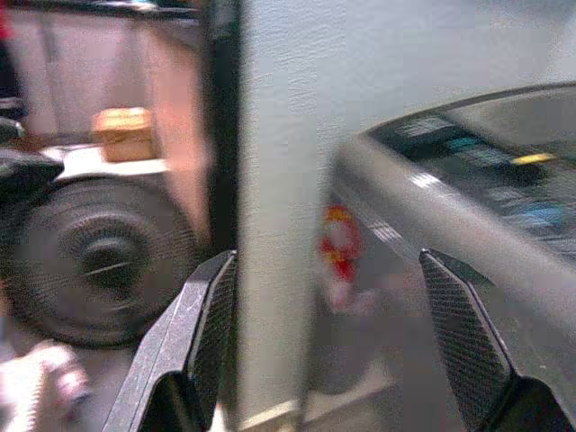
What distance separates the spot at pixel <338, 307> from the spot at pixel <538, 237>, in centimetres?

24.1 cm.

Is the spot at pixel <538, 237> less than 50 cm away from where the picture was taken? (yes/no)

Yes.

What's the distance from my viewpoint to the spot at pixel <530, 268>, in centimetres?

20.3 cm.

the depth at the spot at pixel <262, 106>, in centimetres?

44.7 cm.

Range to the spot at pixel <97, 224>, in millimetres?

616 mm.

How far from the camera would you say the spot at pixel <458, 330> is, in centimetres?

8.6 cm.

